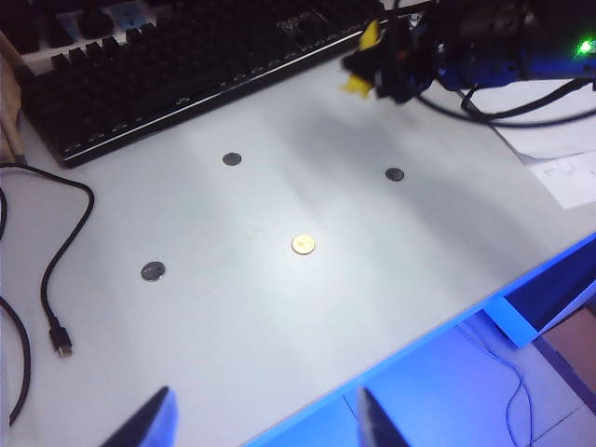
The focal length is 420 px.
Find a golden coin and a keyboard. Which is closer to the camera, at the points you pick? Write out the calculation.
Golden coin: pixel (303, 244), depth ≈ 36.5 cm
Keyboard: pixel (110, 92), depth ≈ 42.9 cm
Comparison: 36.5 < 42.9
Answer: golden coin
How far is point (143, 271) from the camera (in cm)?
34.5
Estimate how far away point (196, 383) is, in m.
0.293
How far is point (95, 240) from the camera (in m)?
0.362
